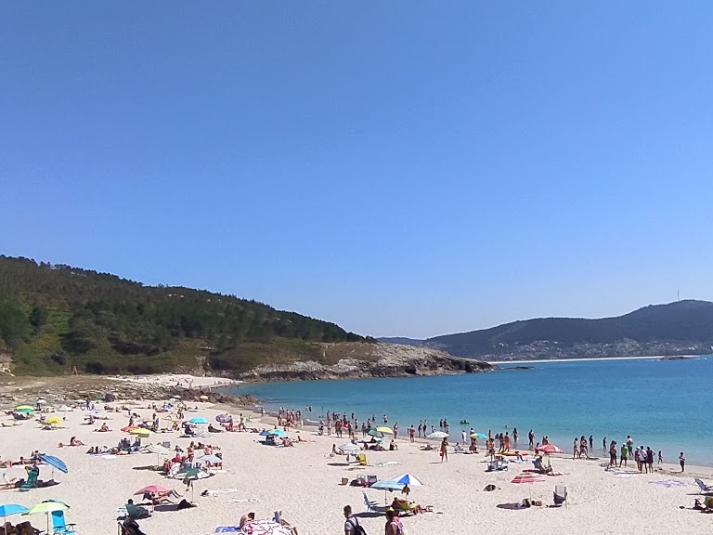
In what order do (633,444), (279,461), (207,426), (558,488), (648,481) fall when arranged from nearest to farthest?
(558,488) → (648,481) → (279,461) → (633,444) → (207,426)

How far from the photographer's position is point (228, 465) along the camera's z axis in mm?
40147

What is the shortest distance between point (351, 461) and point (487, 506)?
16407 mm

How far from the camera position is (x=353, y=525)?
44.2 feet

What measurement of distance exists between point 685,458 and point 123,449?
35.1 m

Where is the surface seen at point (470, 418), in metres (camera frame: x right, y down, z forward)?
(12.49, 16.62, 77.56)

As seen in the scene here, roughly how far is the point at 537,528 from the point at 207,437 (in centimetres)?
3750

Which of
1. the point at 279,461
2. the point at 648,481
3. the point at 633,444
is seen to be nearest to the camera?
the point at 648,481

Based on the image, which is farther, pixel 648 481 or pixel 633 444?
pixel 633 444

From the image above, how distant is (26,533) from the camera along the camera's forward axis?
63.6 feet

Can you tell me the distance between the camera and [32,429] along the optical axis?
54.7 metres

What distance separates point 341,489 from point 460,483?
5.96m

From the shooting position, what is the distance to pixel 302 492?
1235 inches

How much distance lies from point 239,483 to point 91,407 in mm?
49078

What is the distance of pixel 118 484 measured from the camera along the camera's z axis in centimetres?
3231

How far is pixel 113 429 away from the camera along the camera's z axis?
2246 inches

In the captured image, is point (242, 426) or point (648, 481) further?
point (242, 426)

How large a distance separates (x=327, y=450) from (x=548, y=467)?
1707 centimetres

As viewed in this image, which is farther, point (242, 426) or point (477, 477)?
point (242, 426)

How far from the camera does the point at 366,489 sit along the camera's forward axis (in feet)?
102

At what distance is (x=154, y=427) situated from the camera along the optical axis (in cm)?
5720

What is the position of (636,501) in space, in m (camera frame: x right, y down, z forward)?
(11.30, 9.49, 28.27)

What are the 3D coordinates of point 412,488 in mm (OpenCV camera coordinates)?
(2577, 9935, 32055)
